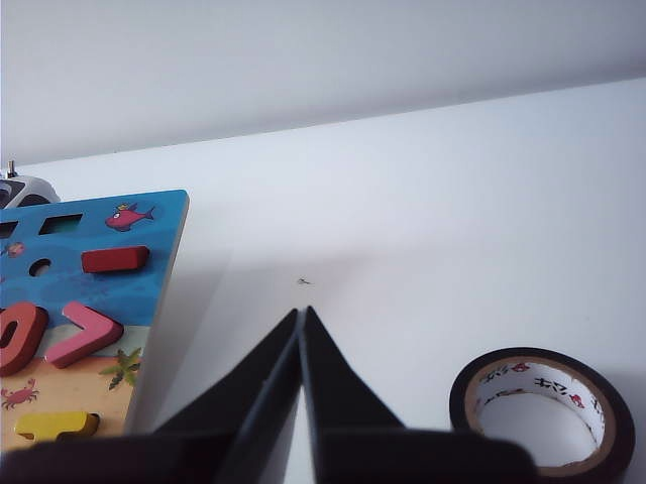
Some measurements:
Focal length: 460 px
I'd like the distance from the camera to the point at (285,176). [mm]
424 millimeters
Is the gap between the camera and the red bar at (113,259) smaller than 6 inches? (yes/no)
no
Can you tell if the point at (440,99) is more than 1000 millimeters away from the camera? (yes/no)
no
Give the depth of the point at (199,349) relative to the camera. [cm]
25.9 centimeters
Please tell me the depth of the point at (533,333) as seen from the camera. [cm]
22.9 centimeters
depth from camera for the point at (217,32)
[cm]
49.5 centimeters
